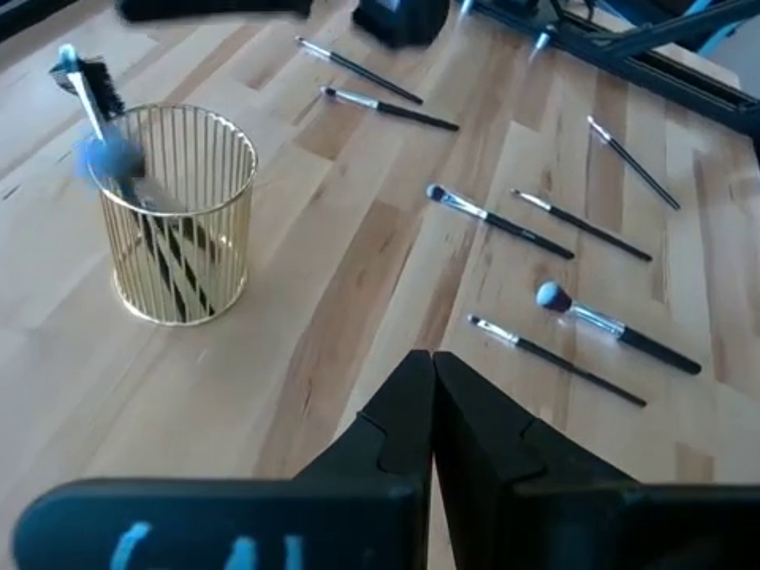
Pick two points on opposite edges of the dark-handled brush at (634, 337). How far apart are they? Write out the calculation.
Real size ≈ 14.7 cm
Edge pixels: (538, 289), (700, 370)
Apparent size = √((700 - 538)² + (370 - 289)²) = 181 px
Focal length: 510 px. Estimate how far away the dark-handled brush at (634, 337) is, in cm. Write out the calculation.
Depth = focal length · real size / apparent size = 510 · 14.7 / 181 = 41.4 cm
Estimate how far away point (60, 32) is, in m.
0.431
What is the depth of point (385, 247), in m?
0.396
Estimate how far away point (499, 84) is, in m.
0.578
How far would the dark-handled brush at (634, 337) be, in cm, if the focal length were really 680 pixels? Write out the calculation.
Depth = focal length · real size / apparent size = 680 · 14.7 / 181 = 55.2 cm
